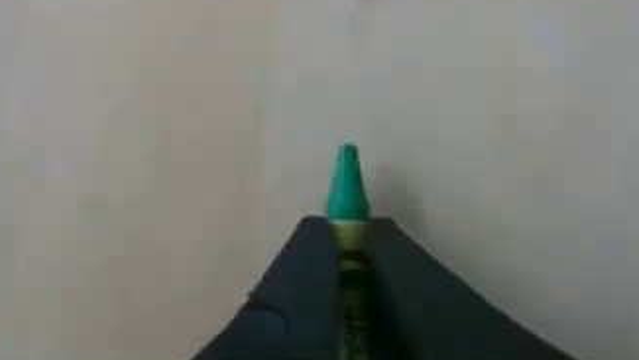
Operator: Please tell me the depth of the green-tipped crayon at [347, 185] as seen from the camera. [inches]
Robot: 4.2
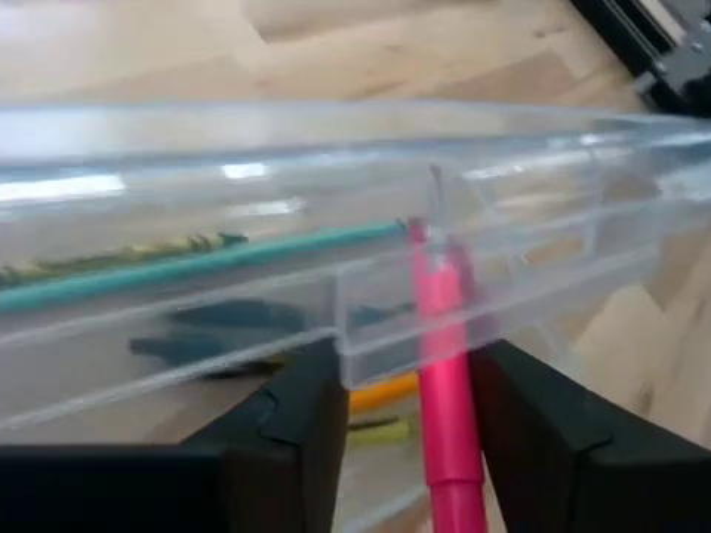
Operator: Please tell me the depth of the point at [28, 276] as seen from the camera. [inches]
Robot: 6.4
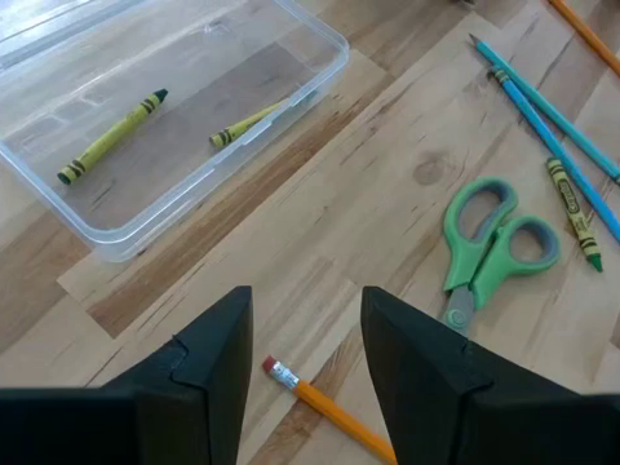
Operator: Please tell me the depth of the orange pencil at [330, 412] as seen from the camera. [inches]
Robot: 8.2
